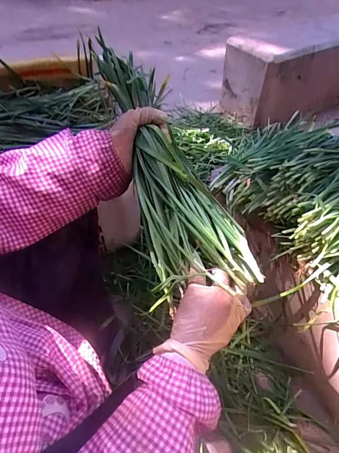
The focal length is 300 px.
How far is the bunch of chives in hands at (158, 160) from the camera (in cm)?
40.1
